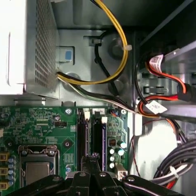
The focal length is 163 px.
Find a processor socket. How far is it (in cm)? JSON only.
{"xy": [37, 165], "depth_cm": 20.6}
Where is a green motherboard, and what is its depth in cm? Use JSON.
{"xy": [31, 123], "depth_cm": 21.3}
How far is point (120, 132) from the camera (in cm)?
21.5
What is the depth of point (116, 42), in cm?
22.8
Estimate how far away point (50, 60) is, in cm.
15.0
